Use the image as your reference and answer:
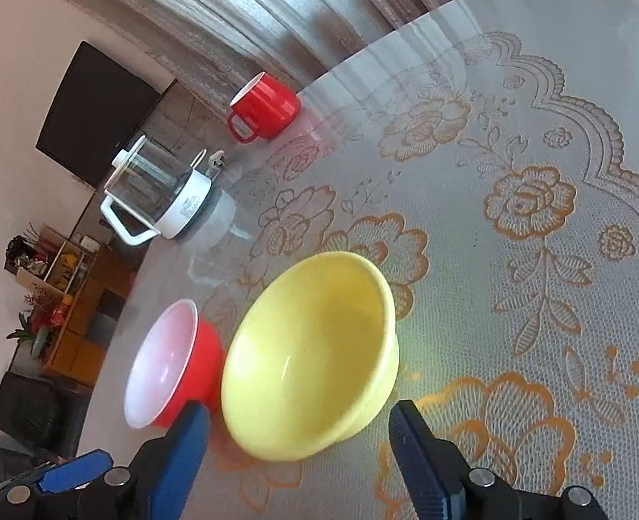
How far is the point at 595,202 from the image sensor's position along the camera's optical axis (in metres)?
0.147

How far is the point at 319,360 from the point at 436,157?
171mm

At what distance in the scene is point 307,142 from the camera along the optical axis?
0.437 metres

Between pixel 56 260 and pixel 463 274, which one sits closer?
pixel 463 274

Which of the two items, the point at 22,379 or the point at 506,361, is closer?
the point at 506,361

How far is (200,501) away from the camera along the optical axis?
0.211 metres

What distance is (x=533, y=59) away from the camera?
23.9 cm

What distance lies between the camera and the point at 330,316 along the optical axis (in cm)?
21.2

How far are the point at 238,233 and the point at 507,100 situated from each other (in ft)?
1.054

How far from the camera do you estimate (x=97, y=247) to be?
269.0cm

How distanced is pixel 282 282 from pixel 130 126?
213.2 cm

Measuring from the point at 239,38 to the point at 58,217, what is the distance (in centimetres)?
221.5

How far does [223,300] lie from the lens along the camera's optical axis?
0.355m

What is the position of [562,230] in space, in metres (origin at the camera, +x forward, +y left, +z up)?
(0.155, -0.126, 0.019)

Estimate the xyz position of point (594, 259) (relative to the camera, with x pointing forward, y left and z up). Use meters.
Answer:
(0.135, -0.132, 0.006)

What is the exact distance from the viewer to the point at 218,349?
0.875ft

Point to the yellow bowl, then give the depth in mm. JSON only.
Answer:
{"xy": [312, 363], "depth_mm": 212}

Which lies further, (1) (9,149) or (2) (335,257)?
(1) (9,149)
